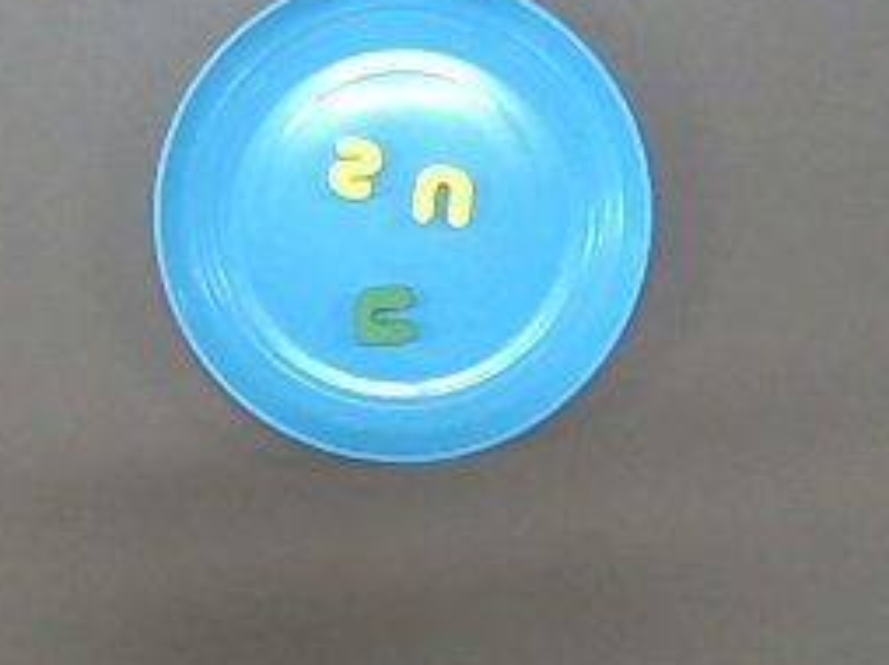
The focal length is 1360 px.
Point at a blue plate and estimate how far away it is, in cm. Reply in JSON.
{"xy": [400, 176], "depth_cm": 55.5}
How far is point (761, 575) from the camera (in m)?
0.571
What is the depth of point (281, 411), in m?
0.550
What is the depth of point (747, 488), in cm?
56.9
